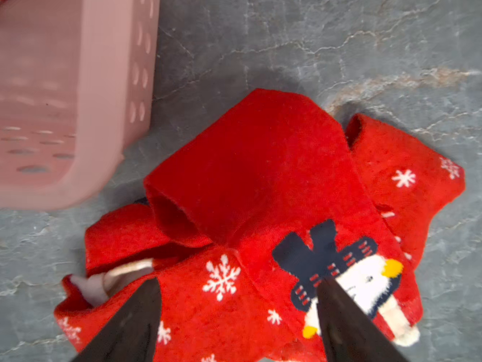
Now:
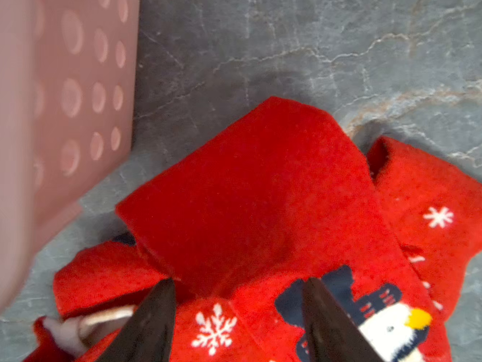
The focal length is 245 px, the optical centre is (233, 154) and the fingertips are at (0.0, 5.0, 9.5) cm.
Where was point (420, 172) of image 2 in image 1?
[388, 141]
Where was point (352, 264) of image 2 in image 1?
[335, 218]
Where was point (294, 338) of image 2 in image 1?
[289, 285]
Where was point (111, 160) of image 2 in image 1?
[139, 128]
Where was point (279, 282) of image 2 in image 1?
[275, 235]
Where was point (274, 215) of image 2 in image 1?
[270, 177]
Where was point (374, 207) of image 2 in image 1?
[351, 170]
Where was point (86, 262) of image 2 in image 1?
[113, 220]
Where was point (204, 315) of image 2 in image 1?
[213, 263]
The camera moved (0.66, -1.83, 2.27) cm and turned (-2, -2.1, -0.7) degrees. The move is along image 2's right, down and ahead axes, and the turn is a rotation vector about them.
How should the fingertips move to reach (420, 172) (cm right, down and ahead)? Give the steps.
Same point in image 1: (388, 141)
Lens distortion: small
With the camera's turn undone = (388, 141) rotated by (2, 2.1, 0.7) degrees = (401, 134)
Disparity in y = 134 - 172 = -38 px
Pixels from centre = 134 - 154 = -20 px
Depth = (focal length * move down - pixels from centre * move ahead) / disparity = (245 * (-1.83) - (-20) * 2.27) / (-38) = (-448.35 - (-45.4)) / (-38) = -402.95 / (-38) = 10.6 cm
Right of the camera = (x - centre x) * depth / focal length = (420 - 233) * 10.6 / 245 = 8.1 cm
Down from the camera = (y - centre y) * depth / focal length = (172 - 154) * 10.6 / 245 = 0.8 cm
Offset = (right, down, depth) - fingertips = (8.1, 0.8, 10.6) - (0.0, 5.0, 9.5) = (8.1, -4.2, 1.1) cm
Between the fingers? no
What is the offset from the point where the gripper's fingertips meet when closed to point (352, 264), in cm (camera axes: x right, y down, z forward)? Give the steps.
Same point in image 1: (335, 218)
Lens distortion: small
With the camera's turn undone = (335, 218) rotated by (2, 2.1, 0.7) degrees = (344, 211)
Disparity in y = 211 - 264 = -53 px
Pixels from centre = 211 - 154 = 57 px
Depth = (focal length * move down - pixels from centre * move ahead) / disparity = (245 * (-1.83) - 57 * 2.27) / (-53) = (-448.35 - 129.39) / (-53) = -577.74 / (-53) = 10.9 cm
Right of the camera ≈ 5.3 cm
Down from the camera ≈ 4.6 cm
Offset = (right, down, depth) - fingertips = (5.3, 4.6, 10.9) - (0.0, 5.0, 9.5) = (5.3, -0.4, 1.4) cm
Between the fingers? no
